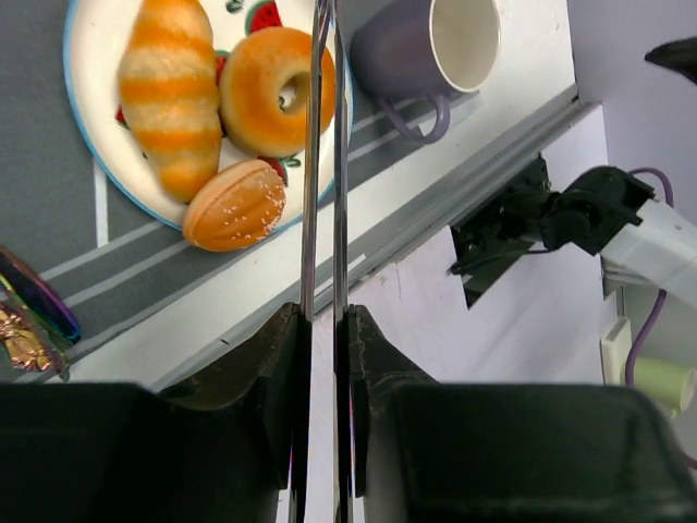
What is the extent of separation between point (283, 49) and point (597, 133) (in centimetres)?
59.3

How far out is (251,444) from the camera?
8.2 cm

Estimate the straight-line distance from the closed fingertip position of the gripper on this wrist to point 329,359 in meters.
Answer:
0.273

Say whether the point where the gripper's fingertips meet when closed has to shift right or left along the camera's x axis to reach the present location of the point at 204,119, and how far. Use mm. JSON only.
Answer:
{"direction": "left", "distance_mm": 79}

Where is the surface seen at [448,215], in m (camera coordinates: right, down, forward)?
(0.123, -0.058, 0.488)

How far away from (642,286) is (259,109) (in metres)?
0.840

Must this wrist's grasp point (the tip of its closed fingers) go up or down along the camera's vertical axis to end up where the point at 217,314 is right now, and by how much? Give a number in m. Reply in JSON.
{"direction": "down", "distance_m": 0.022}

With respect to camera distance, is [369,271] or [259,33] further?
[369,271]

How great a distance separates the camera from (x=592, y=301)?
76.9cm

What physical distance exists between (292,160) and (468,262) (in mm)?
269

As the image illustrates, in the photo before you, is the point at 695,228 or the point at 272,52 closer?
the point at 272,52

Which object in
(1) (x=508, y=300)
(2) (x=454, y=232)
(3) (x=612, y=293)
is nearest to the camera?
(2) (x=454, y=232)

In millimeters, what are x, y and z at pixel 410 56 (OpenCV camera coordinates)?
(52, -156, 316)

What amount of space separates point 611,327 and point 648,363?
4.23 inches

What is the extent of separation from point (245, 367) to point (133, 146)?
0.782 ft

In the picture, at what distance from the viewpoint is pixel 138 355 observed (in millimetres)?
308

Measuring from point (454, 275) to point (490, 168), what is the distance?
5.60 inches

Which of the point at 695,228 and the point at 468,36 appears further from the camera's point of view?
the point at 695,228

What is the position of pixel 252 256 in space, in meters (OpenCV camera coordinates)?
(-0.072, -0.007, 0.349)

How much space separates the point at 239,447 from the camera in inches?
2.83

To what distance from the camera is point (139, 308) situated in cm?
30.0

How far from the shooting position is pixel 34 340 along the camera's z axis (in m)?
0.262

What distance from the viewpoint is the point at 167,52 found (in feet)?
0.814

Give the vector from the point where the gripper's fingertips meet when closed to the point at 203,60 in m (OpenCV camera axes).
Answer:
(-0.079, -0.143, 0.112)

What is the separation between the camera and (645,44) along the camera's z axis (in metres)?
0.590

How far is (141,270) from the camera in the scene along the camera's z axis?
0.295 meters

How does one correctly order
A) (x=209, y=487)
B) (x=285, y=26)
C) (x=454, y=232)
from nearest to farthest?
1. (x=209, y=487)
2. (x=285, y=26)
3. (x=454, y=232)
